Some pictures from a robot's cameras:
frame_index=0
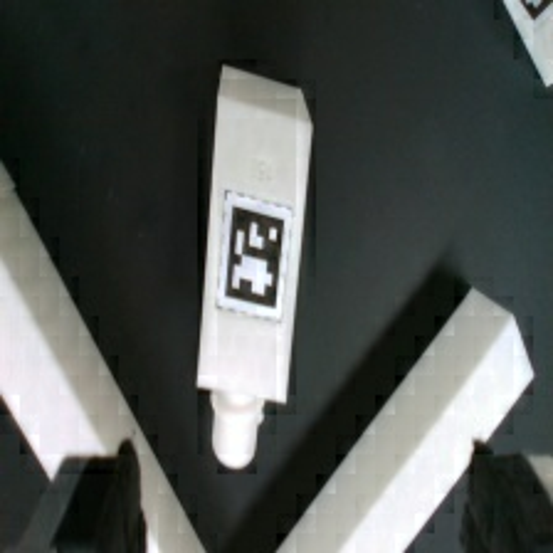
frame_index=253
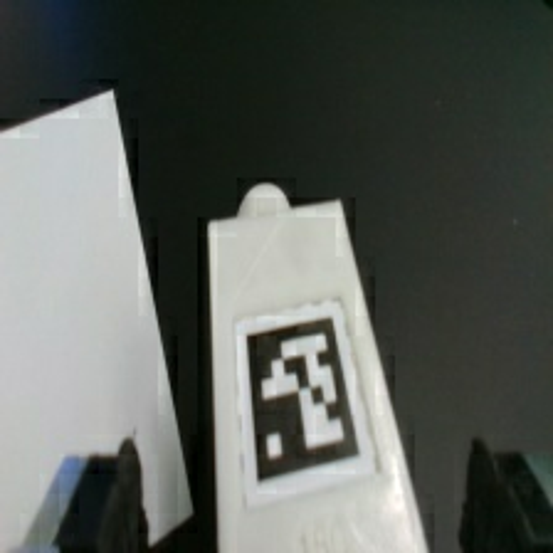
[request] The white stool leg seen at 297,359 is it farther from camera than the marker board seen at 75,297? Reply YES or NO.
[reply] NO.
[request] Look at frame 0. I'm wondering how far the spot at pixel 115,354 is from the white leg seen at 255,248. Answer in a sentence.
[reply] The distance of the white leg seen at 255,248 from the spot at pixel 115,354 is about 3.1 inches.
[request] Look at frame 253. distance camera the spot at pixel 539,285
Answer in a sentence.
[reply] From where the picture was taken, the spot at pixel 539,285 is about 5.5 inches away.
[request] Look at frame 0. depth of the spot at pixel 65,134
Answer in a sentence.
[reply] The range from the camera to the spot at pixel 65,134 is 6.5 inches.
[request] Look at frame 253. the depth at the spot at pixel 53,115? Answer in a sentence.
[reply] The camera is separated from the spot at pixel 53,115 by 7.0 inches.
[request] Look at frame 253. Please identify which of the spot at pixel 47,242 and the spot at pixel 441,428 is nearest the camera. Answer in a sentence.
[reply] The spot at pixel 47,242 and the spot at pixel 441,428 differ in depth, and the closer of them is the spot at pixel 441,428.
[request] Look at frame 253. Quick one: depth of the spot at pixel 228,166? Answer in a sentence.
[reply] Looking through the camera, the spot at pixel 228,166 is about 6.5 inches away.
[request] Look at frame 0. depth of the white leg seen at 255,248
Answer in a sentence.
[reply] The camera is separated from the white leg seen at 255,248 by 5.8 inches.
